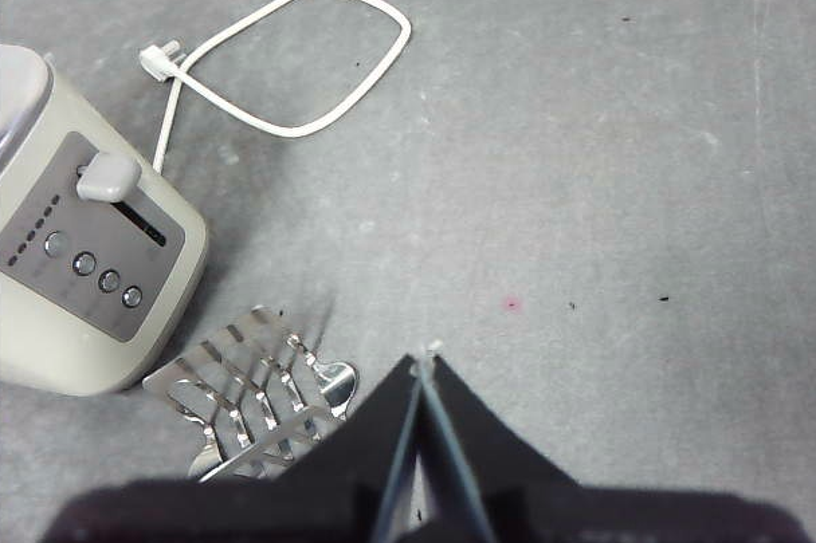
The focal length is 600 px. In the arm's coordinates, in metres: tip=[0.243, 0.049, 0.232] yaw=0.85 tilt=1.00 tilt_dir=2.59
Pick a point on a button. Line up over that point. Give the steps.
Button: pixel (85, 264)
Spot straight below the gripper: (533, 538)
Error right in the picture ~ -0.224 m
Error up in the picture ~ 0.126 m
Picture right, in the arm's axes = (cos(yaw), sin(yaw)) = (cos(0.85), sin(0.85)) = (0.660, 0.751)
Picture up, in the arm's axes = (-sin(yaw), cos(yaw)) = (-0.751, 0.660)
Move = error right * picture right + error up * picture up = -0.224 * (0.660, 0.751) + 0.126 * (-0.751, 0.660) = (-0.242, -0.085) m
New position = tip + move = (0.243, 0.049) + (-0.242, -0.085) = (0.001, -0.036) m
Distance to move = sqrt((-0.242)**2 + (-0.085)**2) = 0.256 m
Lined up before moving (within 0.02 m)? 0.256 >= 0.02, so no
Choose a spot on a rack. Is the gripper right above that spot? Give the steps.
Rack: pixel (254, 392)
Spot straight below the gripper: (533, 538)
Error right in the picture ~ -0.167 m
Error up in the picture ~ 0.087 m
Picture right, in the arm's axes = (cos(yaw), sin(yaw)) = (cos(0.85), sin(0.85)) = (0.660, 0.751)
Picture up, in the arm's axes = (-sin(yaw), cos(yaw)) = (-0.751, 0.660)
Move = error right * picture right + error up * picture up = -0.167 * (0.660, 0.751) + 0.087 * (-0.751, 0.660) = (-0.176, -0.068) m
New position = tip + move = (0.243, 0.049) + (-0.176, -0.068) = (0.067, -0.019) m
Distance to move = sqrt((-0.176)**2 + (-0.068)**2) = 0.189 m
Lined up (within 0.02 m)? 0.189 >= 0.02, so no
